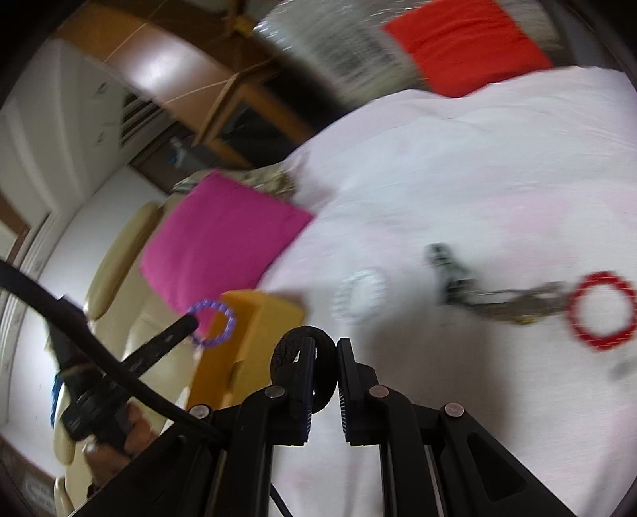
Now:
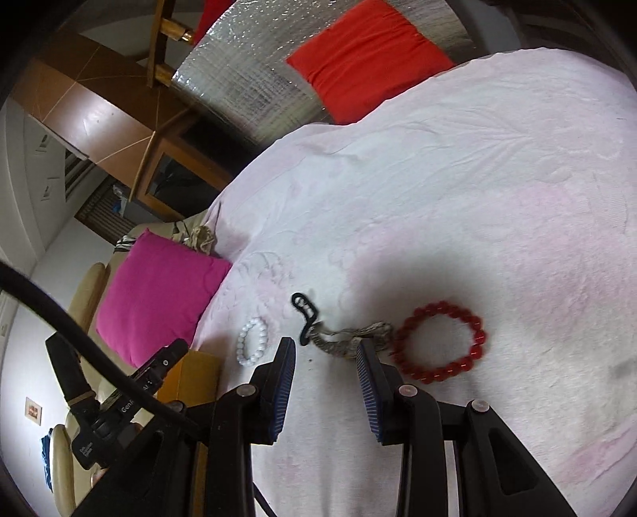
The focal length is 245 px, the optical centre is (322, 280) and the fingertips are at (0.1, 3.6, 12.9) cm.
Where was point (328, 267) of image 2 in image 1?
[473, 222]
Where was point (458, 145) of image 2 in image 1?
[589, 138]
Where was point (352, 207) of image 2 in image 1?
[488, 169]
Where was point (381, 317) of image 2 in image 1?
[548, 280]
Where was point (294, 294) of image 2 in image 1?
[433, 244]
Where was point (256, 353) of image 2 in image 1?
[366, 309]
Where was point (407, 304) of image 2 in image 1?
[574, 270]
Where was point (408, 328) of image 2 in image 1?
[578, 293]
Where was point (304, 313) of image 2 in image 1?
[444, 268]
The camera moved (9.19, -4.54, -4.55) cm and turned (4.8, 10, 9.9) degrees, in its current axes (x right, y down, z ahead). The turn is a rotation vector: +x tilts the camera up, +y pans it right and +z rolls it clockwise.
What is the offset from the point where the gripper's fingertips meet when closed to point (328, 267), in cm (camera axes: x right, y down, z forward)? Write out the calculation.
In image 1: (473, 222)
Lens distortion: too large to triangulate
Depth by eye ≈ 27.0 cm
Right of the camera = (x - centre x) · depth / focal length = (328 - 322) · 27.0 / 245 = 0.7 cm
Down from the camera = (y - centre y) · depth / focal length = (267 - 280) · 27.0 / 245 = -1.4 cm
From the fingertips = (right, down, depth) - fingertips = (0.7, -1.4, 27.0) - (0.1, 3.6, 12.9) = (0.6, -5.0, 14.1) cm
Would closing now pinch that exact spot? no
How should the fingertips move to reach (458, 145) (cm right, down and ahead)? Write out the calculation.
In image 1: (589, 138)
Lens distortion: too large to triangulate
Depth by eye ≈ 21.0 cm
Right of the camera ≈ 15.0 cm
Down from the camera ≈ -14.9 cm
From the fingertips = (right, down, depth) - fingertips = (15.0, -14.9, 21.0) - (0.1, 3.6, 12.9) = (14.9, -18.5, 8.1) cm
Would closing now pinch that exact spot? no
